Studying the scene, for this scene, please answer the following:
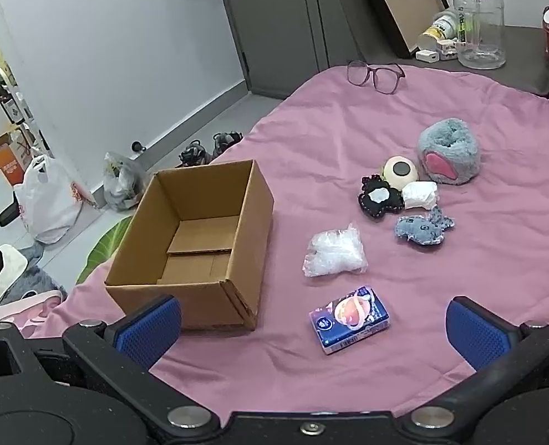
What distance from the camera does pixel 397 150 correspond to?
61.2 cm

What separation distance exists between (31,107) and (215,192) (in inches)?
48.25

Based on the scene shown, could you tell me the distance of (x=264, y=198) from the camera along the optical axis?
0.53 meters

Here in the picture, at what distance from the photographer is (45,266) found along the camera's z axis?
137.8 centimetres

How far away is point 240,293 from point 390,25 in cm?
79.3

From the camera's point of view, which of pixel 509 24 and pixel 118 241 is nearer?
pixel 509 24

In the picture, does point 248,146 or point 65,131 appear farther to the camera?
point 65,131

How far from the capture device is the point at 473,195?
0.50 m

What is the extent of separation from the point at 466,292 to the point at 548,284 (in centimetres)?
9.4

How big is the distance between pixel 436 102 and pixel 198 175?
436 millimetres

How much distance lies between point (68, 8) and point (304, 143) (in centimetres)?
110.1

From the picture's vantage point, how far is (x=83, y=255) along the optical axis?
4.475ft

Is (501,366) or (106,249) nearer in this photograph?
(501,366)

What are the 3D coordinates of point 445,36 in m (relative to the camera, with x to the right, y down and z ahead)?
(0.424, -0.469, 0.904)

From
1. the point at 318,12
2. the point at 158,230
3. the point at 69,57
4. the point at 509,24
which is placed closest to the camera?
the point at 158,230

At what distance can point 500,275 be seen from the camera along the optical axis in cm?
39.9

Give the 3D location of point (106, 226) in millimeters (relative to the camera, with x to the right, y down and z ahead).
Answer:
(-624, 21, 1448)

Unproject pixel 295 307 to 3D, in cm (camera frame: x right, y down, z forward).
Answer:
(2.3, 9.7, 46.6)

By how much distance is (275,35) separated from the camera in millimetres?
1626

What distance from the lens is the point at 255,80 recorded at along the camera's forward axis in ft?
6.26

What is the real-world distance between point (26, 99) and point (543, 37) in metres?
1.75

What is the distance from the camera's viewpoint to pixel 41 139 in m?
1.54

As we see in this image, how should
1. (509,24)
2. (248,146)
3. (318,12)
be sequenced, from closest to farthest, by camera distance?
(248,146) < (509,24) < (318,12)
